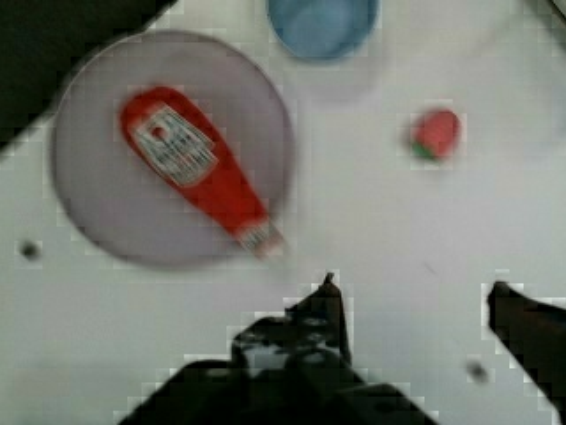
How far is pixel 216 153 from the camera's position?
52.8 cm

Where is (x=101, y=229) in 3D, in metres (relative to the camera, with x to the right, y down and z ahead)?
(-0.182, 0.017, 0.561)

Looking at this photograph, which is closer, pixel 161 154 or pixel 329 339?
pixel 329 339

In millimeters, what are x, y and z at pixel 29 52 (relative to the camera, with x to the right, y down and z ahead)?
(-588, -372, 1302)

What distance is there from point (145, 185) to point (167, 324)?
0.478 feet

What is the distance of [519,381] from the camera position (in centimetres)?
56.1

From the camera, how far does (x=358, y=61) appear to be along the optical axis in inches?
22.33

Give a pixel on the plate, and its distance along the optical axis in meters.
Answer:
(107, 204), 0.557 meters

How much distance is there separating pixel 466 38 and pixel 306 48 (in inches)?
6.64

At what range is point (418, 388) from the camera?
0.56 m

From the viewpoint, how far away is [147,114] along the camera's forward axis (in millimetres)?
525

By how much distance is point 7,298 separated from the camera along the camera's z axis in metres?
0.58

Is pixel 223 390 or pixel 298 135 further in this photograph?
pixel 298 135

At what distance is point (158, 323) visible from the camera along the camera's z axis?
574mm

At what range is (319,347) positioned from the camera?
0.12m

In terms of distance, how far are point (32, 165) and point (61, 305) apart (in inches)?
5.71

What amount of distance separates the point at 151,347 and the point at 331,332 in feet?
1.59
